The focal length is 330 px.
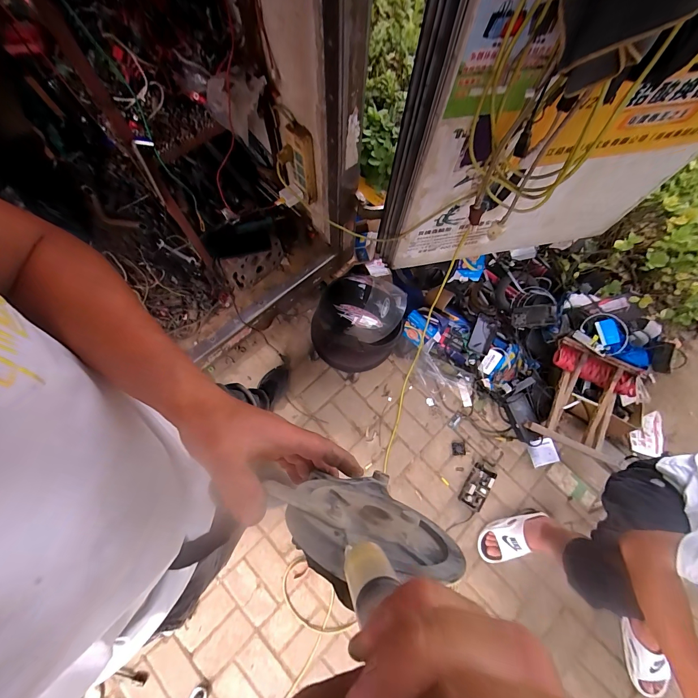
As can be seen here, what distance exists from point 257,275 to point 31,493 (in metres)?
1.004

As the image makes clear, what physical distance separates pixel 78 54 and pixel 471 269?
3.978 ft

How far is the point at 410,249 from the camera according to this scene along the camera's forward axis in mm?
1041

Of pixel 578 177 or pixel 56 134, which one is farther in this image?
pixel 56 134

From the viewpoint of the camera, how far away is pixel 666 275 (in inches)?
42.29

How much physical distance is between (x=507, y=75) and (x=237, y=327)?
3.053 feet

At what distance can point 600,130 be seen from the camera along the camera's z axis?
684mm

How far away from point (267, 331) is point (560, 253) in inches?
49.94

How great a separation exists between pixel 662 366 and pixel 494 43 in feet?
4.121

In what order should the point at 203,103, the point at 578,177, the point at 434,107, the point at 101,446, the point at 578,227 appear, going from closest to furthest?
the point at 101,446 < the point at 434,107 < the point at 203,103 < the point at 578,177 < the point at 578,227

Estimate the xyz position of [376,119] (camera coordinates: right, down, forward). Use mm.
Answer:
(104, -851, 1208)

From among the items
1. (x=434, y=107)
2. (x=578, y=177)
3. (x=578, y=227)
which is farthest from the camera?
(x=578, y=227)

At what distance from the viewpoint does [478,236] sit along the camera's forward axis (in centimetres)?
102.8

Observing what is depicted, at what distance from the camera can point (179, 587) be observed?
1.245 ft

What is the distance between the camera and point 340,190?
3.269 feet

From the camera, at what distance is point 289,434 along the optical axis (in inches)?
10.15

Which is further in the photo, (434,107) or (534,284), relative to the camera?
(534,284)

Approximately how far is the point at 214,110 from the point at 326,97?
0.874ft

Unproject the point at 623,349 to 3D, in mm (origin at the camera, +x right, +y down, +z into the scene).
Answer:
(1008, 3, 1202)

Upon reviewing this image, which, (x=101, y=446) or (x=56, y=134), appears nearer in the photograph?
(x=101, y=446)

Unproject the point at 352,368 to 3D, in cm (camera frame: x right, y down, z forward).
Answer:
(1.3, 7.0, 117.3)

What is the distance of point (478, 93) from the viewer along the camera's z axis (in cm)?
57.0

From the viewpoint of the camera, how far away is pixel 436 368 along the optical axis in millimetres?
1345
